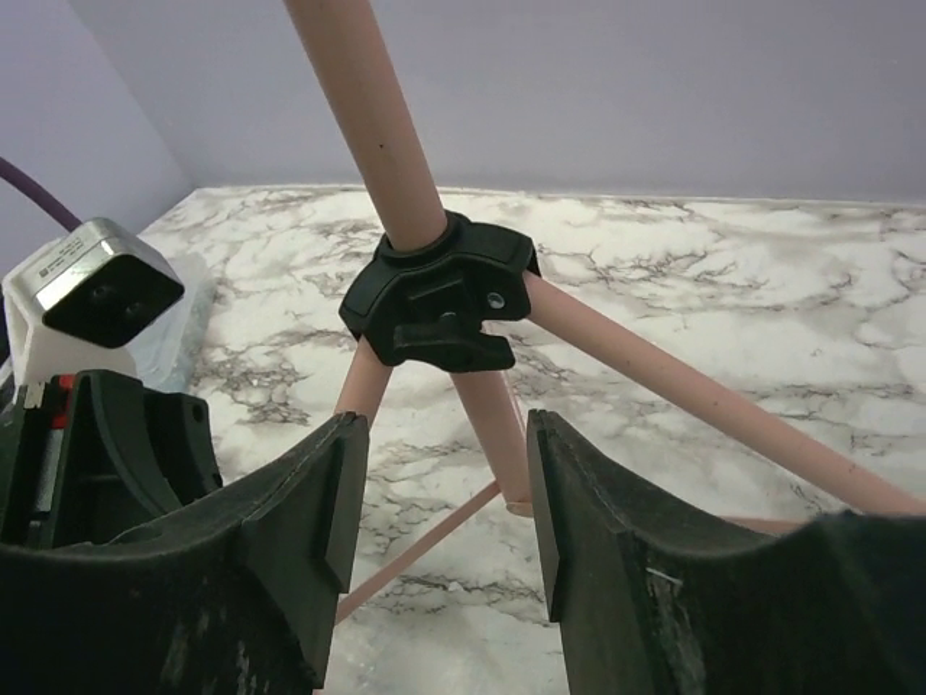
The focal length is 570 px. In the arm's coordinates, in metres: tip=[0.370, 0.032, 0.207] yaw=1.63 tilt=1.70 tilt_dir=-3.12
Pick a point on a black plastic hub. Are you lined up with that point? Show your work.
Black plastic hub: at (420, 304)
Spot straight below the gripper: (560, 676)
Error right in the image ≈ -0.004 m
Error up in the image ≈ 0.037 m
Image right, in the arm's axes = (cos(yaw), sin(yaw)) = (cos(1.63), sin(1.63)) = (-0.059, 0.998)
Image up, in the arm's axes = (-sin(yaw), cos(yaw)) = (-0.998, -0.059)
Move = error right · image right + error up · image up = -0.004 · (-0.059, 0.998) + 0.037 · (-0.998, -0.059) = (-0.037, -0.006) m
Goal = tip + move = (0.370, 0.032) + (-0.037, -0.006) = (0.333, 0.026) m
Length of the move = √((-0.037)² + (-0.006)²) = 0.037 m
Lined up (within 0.02 m)? 0.037 ≥ 0.02, so no
